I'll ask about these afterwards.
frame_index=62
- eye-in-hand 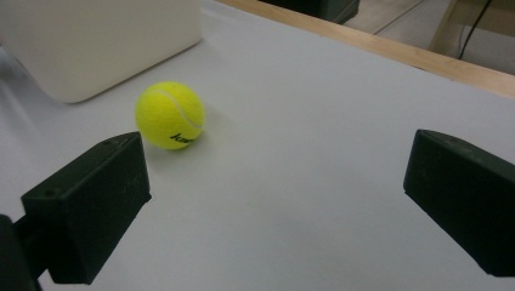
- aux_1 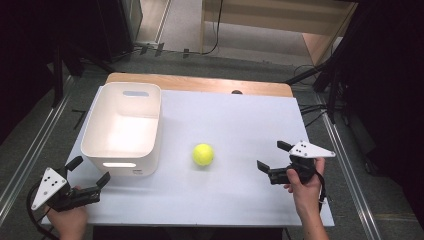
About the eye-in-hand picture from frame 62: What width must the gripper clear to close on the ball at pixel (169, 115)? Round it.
6 centimetres
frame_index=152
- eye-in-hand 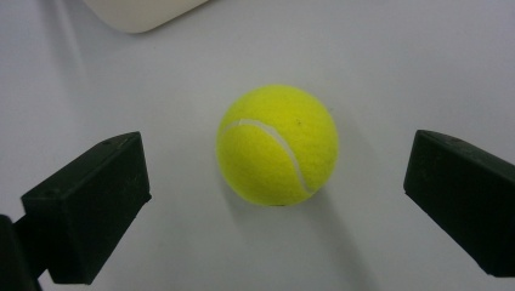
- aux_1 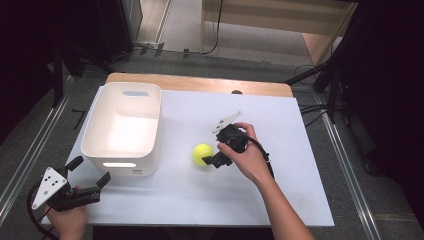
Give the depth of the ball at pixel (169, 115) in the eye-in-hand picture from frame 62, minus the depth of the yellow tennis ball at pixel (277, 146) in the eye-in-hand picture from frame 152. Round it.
12 centimetres
